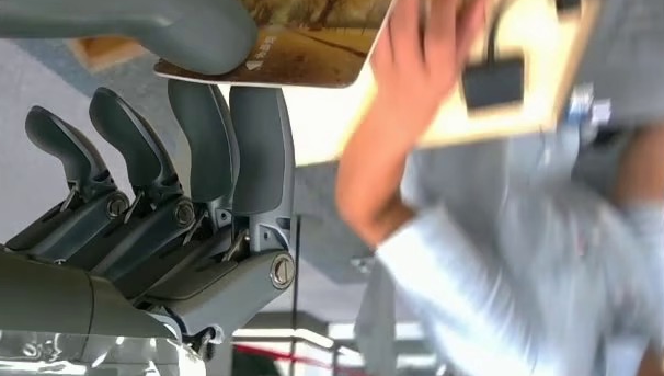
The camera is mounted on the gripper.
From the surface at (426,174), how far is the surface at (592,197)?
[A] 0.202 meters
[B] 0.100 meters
A
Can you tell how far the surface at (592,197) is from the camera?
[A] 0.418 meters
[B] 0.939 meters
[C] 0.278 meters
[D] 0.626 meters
D
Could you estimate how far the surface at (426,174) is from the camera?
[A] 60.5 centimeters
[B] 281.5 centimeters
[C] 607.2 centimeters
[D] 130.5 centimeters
A
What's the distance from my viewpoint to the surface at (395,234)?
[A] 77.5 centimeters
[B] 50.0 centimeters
B
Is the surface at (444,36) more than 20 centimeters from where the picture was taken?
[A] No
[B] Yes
B
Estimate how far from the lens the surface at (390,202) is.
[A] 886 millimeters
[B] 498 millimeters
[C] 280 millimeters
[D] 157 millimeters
B
